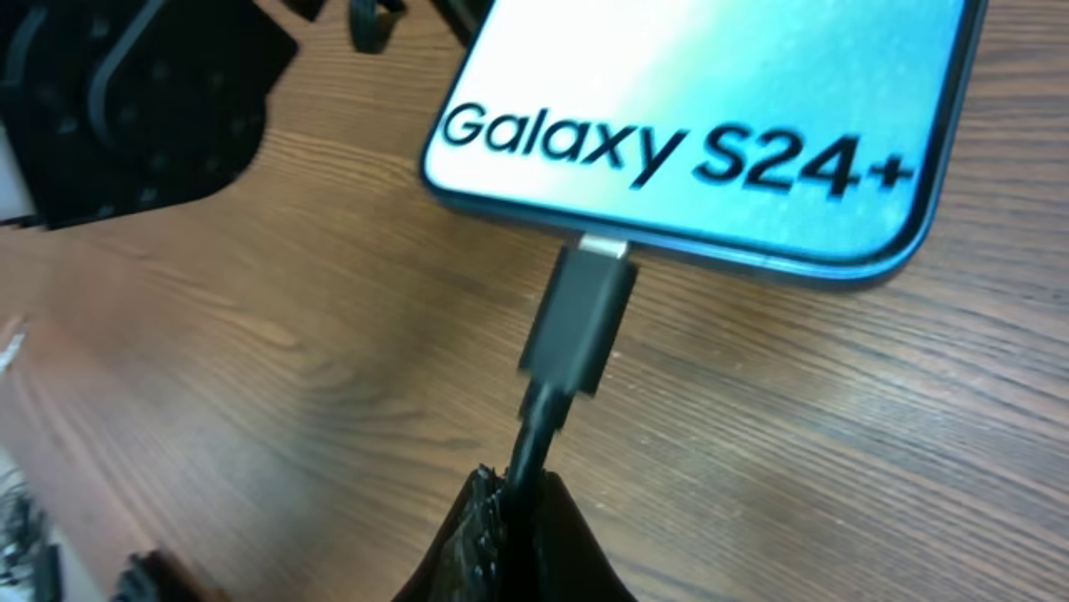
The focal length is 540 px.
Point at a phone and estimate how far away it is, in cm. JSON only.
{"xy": [722, 131], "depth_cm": 7.3}
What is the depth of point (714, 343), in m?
0.281
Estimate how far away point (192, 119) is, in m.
0.146
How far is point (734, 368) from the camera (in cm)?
27.4
